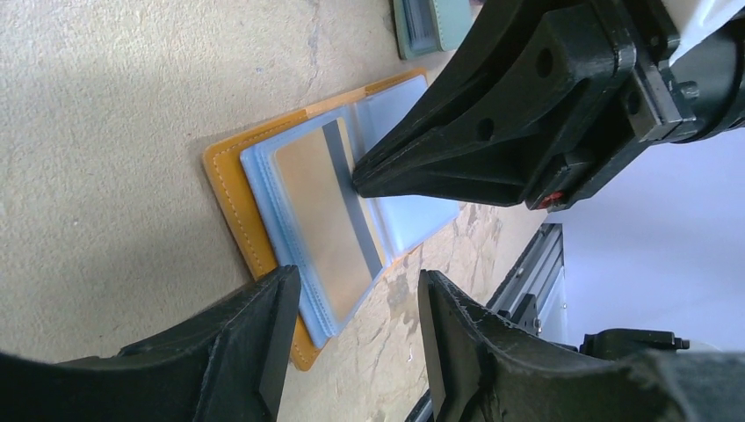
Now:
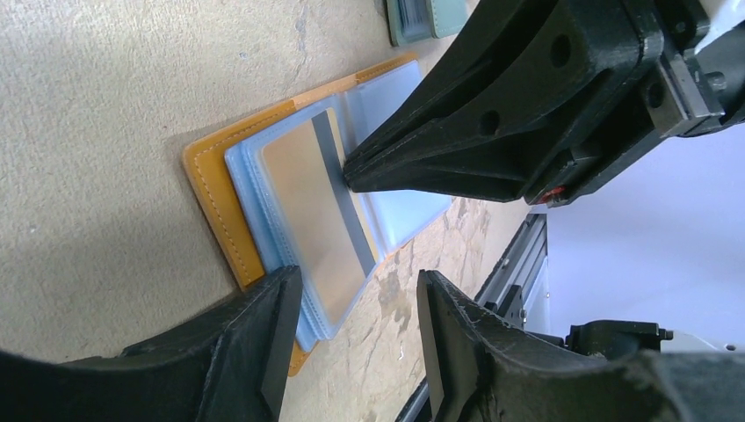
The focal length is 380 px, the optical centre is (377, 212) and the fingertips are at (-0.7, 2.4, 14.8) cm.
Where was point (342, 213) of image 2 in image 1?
[350, 217]
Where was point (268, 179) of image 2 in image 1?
[280, 181]
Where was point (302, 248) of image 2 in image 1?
[311, 249]
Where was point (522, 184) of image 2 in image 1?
[521, 188]
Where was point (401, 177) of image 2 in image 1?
[407, 182]
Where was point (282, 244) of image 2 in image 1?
[293, 243]
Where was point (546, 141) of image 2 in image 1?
[540, 146]
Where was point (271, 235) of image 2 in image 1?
[283, 234]
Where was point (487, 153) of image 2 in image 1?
[486, 159]
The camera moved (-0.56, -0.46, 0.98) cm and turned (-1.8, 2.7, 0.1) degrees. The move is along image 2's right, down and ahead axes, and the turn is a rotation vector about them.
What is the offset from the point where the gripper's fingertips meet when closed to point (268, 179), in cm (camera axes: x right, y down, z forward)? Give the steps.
Match in image 1: (280, 181)
Lens distortion: small
Corrected for the turn = (280, 181) rotated by (1.8, -2.7, -0.1) degrees = (260, 169)
Shift in y = 169 - 179 = -10 px
Pixels from centre = 169 - 212 = -43 px
Depth = (focal length × move down - pixels from centre × move ahead) / shift = (380 × (-0.46) - (-43) × 0.98) / (-10) = (-174.8 - (-42.14)) / (-10) = -132.66 / (-10) = 13.3 cm
Right of the camera = (x - centre x) × depth / focal length = (268 - 377) × 13.3 / 380 = -3.8 cm
Down from the camera = (y - centre y) × depth / focal length = (179 - 212) × 13.3 / 380 = -1.2 cm
Offset = (right, down, depth) - fingertips = (-3.8, -1.2, 13.3) - (-0.7, 2.4, 14.8) = (-3.1, -3.6, -1.5) cm
Between the fingers? no
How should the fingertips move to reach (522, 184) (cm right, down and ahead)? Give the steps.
Match in image 1: (521, 188)
Lens distortion: small
Corrected for the turn = (521, 188) rotated by (1.8, -2.7, -0.1) degrees = (501, 176)
Shift in x = 501 - 522 = -21 px
Pixels from centre = 501 - 377 = 124 px
Depth = (focal length × move right - pixels from centre × move ahead) / shift = (380 × (-0.56) - 124 × 0.98) / (-21) = (-212.8 - 121.52) / (-21) = -334.32 / (-21) = 15.9 cm
Right of the camera = (x - centre x) × depth / focal length = (522 - 377) × 15.9 / 380 = 6.1 cm
Down from the camera = (y - centre y) × depth / focal length = (184 - 212) × 15.9 / 380 = -1.2 cm
Offset = (right, down, depth) - fingertips = (6.1, -1.2, 15.9) - (-0.7, 2.4, 14.8) = (6.8, -3.6, 1.1) cm
Between the fingers? no
